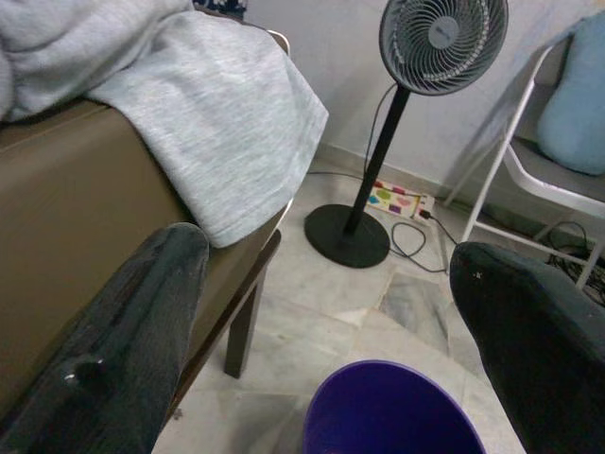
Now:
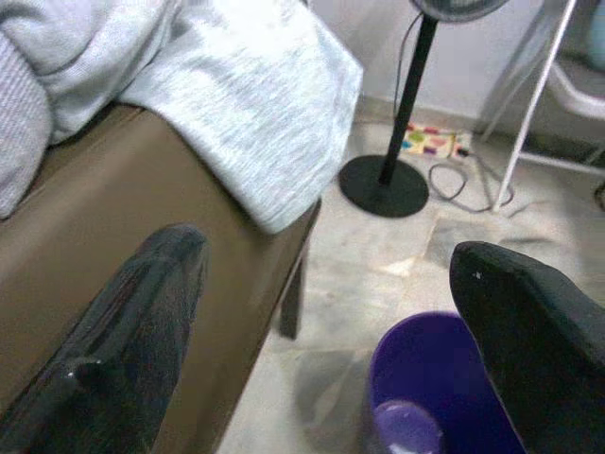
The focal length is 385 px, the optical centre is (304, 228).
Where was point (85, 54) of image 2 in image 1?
[58, 42]
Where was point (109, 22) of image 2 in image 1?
[87, 20]
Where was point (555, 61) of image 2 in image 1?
[510, 144]
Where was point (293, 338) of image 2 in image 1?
[237, 377]
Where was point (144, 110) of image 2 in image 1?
[109, 107]
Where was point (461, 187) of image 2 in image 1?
[421, 247]
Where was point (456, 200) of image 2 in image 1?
[414, 258]
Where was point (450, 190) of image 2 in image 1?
[410, 248]
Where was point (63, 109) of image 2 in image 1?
[27, 88]
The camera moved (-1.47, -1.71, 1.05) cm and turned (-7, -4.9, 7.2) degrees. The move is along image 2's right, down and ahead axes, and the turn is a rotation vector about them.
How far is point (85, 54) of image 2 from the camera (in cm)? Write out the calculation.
Same point in image 1: (58, 42)
Lens distortion: small
Corrected for the turn = (58, 42) rotated by (7, 4.9, -7.2) degrees = (65, 24)
Parallax in y = 24 − 54 = -30 px
Pixels from centre = 24 − 228 = -204 px
Depth = (focal length × move down − pixels from centre × move ahead) ÷ parallax = (385 × (-1.71) − (-204) × 1.05) ÷ (-30) = (-658.35 − (-214.2)) ÷ (-30) = -444.15 ÷ (-30) = 14.8 cm
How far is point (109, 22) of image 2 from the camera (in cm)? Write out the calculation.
Same point in image 1: (87, 20)
Lens distortion: small
Corrected for the turn = (87, 20) rotated by (7, 4.9, -7.2) degrees = (88, -5)
Parallax in y = -5 − 22 = -27 px
Pixels from centre = -5 − 228 = -233 px
Depth = (focal length × move down − pixels from centre × move ahead) ÷ parallax = (385 × (-1.71) − (-233) × 1.05) ÷ (-27) = (-658.35 − (-244.65)) ÷ (-27) = -413.7 ÷ (-27) = 15.3 cm
